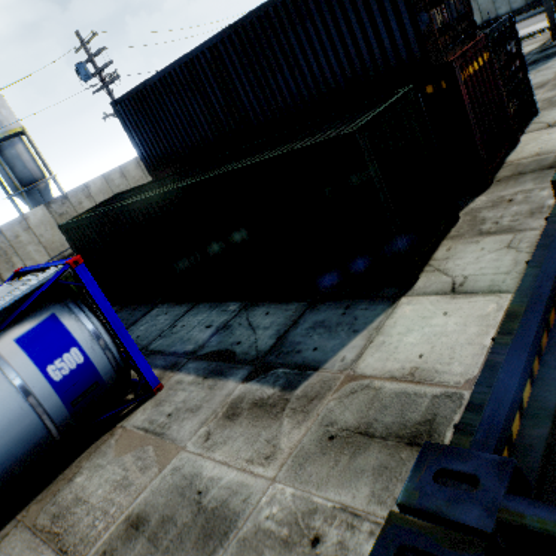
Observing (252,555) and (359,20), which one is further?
(359,20)

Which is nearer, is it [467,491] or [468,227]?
[467,491]

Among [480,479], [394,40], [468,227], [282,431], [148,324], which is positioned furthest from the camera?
[148,324]

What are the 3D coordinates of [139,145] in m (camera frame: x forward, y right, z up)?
(18.07, -5.32, 5.12)

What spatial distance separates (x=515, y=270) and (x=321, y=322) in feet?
11.2

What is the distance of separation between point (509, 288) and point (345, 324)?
272 centimetres

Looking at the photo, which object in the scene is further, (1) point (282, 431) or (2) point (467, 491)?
(1) point (282, 431)

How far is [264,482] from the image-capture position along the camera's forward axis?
611 cm

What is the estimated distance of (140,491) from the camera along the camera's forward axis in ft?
23.0

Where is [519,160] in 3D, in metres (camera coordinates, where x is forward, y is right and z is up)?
(11.68, 5.98, 2.93)

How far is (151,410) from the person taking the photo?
886 cm

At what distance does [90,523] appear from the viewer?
6.87 metres

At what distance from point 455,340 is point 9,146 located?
42725 millimetres

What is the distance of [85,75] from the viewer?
70.6 feet

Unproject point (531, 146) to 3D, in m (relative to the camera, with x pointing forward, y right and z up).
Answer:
(12.12, 6.52, 3.39)

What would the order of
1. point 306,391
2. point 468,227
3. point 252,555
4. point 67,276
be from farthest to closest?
point 67,276
point 468,227
point 306,391
point 252,555

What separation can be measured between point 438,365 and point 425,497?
5410 mm

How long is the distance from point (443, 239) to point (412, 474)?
29.0ft

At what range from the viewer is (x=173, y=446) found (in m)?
7.60

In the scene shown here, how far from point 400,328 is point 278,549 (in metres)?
3.79

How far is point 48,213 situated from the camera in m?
24.2

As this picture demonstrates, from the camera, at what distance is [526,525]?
4.17 feet

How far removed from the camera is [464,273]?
828 centimetres
